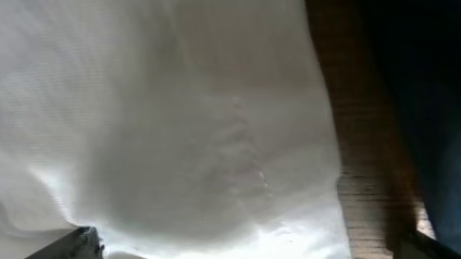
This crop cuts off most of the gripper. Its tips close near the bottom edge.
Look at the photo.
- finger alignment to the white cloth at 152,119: left by 2.3 centimetres and up by 3.4 centimetres
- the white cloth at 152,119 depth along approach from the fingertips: 0.8 centimetres
